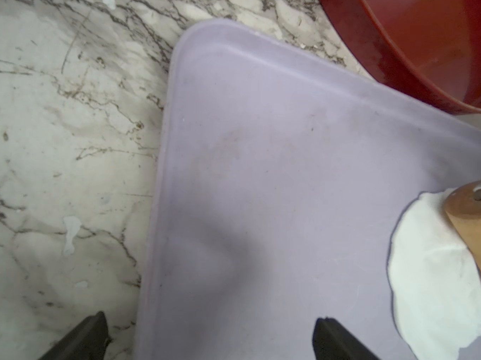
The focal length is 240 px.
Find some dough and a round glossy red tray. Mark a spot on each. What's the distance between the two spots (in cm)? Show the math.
Dough: at (443, 299), depth ≈ 16.8 cm
Round glossy red tray: at (440, 37), depth ≈ 22.3 cm
Difference across the image ≈ 21.4 cm
Depth difference = 22.3 - 16.8 = 5.5 cm
Distance = sqrt(difference across the image^2 + depth difference^2) = sqrt(21.4^2 + 5.5^2) = 22.1 cm
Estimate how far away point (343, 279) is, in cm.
14.5
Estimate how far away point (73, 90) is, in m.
0.112
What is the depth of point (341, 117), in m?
0.160
